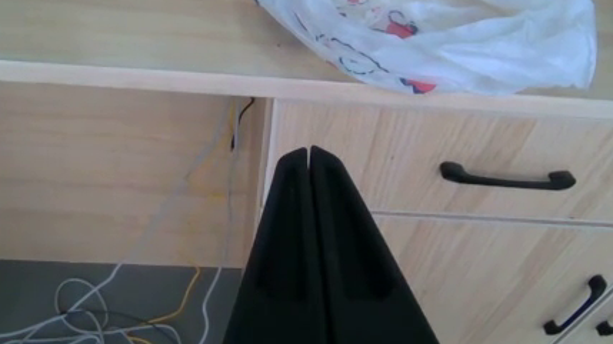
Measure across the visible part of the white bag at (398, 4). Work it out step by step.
Physical span ≈ 24.4 cm
Edge pixels: (260, 4), (592, 4)
Span in the image = 592 - 260 = 332 px
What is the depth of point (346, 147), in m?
0.406
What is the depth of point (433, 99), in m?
0.371
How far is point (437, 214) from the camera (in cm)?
47.1
